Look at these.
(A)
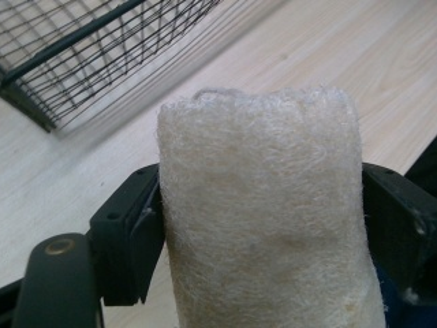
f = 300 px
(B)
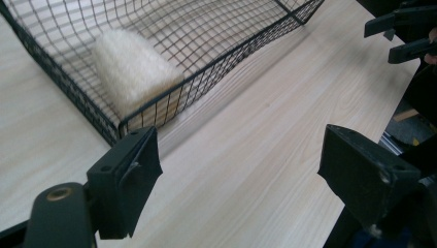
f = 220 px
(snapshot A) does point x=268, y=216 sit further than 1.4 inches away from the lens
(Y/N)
Y.
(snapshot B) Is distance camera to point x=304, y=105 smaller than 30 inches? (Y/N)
Y.
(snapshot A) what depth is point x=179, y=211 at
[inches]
Depth: 3.1 inches.
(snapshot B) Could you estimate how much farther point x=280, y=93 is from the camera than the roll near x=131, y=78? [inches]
I'd say 5.0 inches.
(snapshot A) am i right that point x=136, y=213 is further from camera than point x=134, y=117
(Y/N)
N.
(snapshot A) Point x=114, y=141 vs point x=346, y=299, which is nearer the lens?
The nearer one is point x=346, y=299.
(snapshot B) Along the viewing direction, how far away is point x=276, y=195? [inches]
Around 9.6 inches.
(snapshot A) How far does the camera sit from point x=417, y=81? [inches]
That's 10.9 inches.
